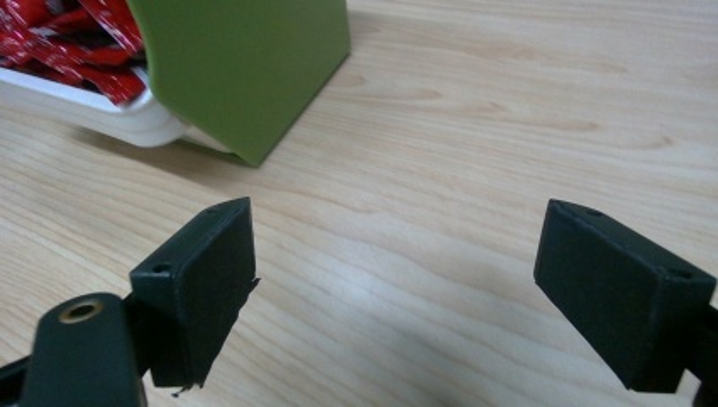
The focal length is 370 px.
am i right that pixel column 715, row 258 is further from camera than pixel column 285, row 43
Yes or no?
no
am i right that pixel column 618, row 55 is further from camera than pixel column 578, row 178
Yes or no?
yes
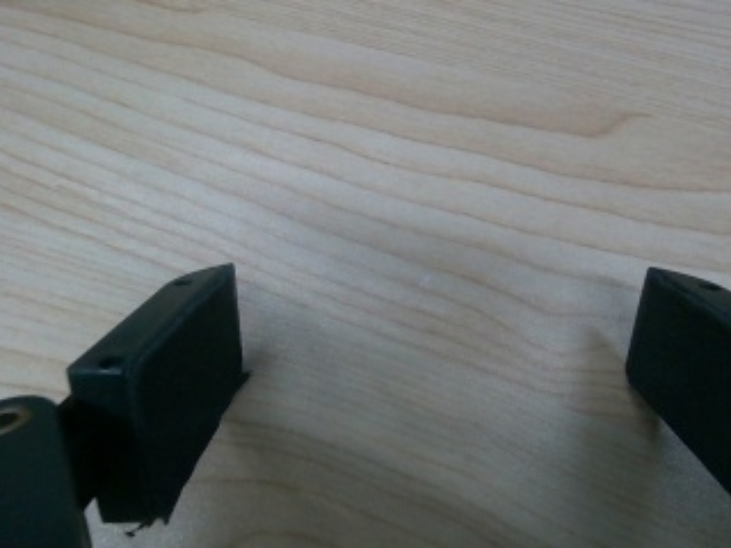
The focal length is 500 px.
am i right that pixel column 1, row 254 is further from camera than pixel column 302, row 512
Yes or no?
yes
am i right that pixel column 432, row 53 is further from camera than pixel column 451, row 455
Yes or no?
yes
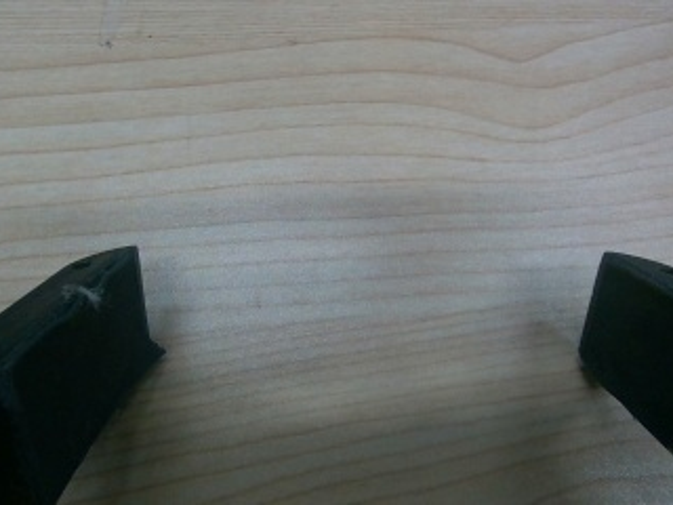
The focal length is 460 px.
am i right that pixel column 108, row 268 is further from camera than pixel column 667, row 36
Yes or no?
no
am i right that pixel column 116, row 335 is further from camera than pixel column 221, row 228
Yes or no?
no
